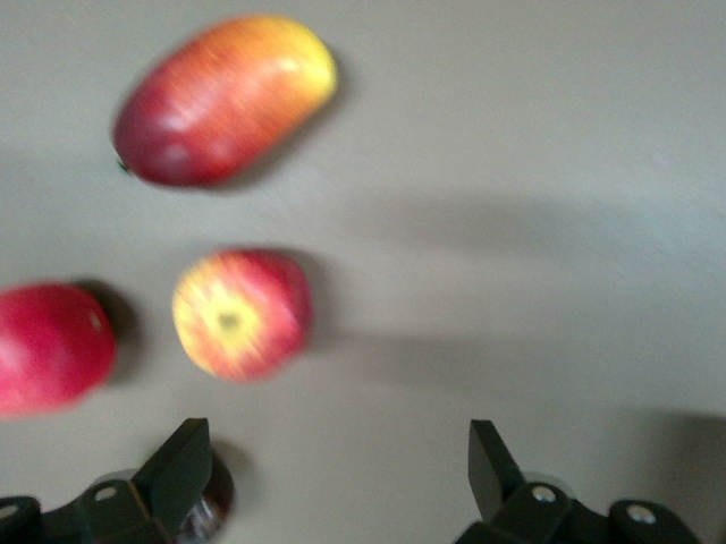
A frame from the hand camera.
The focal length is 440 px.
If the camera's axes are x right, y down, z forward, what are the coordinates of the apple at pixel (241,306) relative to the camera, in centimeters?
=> (-6.1, 1.5, 21.5)
